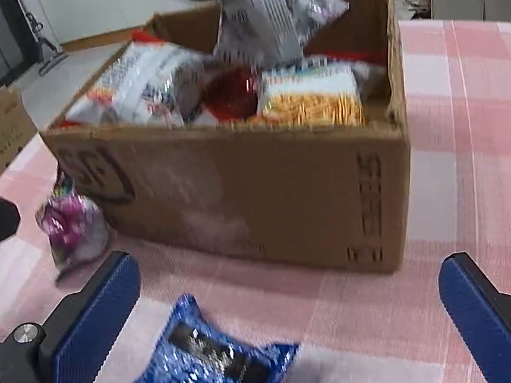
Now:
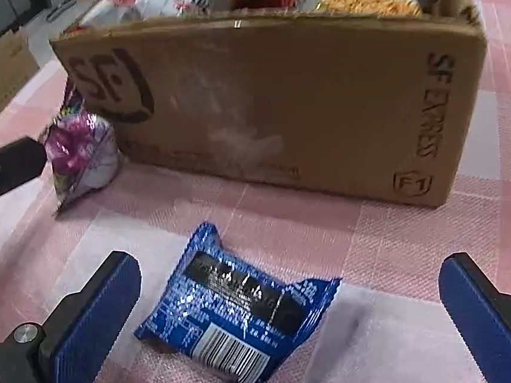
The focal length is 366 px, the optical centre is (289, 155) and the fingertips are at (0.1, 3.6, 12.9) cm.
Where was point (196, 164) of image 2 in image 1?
[177, 239]
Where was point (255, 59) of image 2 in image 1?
[214, 161]
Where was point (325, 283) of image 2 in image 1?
[287, 347]
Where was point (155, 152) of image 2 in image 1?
[140, 228]
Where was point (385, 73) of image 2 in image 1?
[322, 173]
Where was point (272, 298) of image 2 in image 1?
[241, 361]
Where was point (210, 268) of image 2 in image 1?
[189, 337]
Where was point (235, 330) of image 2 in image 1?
out of view
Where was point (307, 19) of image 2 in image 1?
[250, 134]
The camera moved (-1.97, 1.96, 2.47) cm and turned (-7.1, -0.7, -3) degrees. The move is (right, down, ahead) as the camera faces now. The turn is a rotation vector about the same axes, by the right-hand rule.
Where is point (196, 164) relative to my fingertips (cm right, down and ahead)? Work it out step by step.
Match in image 1: (177, 239)
Lens distortion: too large to triangulate
Estimated depth: about 22.7 cm
Right of the camera = (x - centre x) * depth / focal length = (196 - 289) * 22.7 / 366 = -5.8 cm
Down from the camera = (y - centre y) * depth / focal length = (164 - 155) * 22.7 / 366 = 0.6 cm
From the fingertips = (right, down, depth) - fingertips = (-5.8, 0.6, 22.7) - (0.1, 3.6, 12.9) = (-5.9, -3.0, 9.8) cm
Would the fingertips close on that exact spot? no
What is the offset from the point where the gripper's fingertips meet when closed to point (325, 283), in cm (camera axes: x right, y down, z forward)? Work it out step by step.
Match in image 1: (287, 347)
Lens distortion: too large to triangulate
Estimated depth: about 15.2 cm
Right of the camera: about 1.6 cm
Down from the camera: about 5.6 cm
From the fingertips = (right, down, depth) - fingertips = (1.6, 5.6, 15.2) - (0.1, 3.6, 12.9) = (1.5, 2.0, 2.3) cm
Would the fingertips close on that exact spot? no
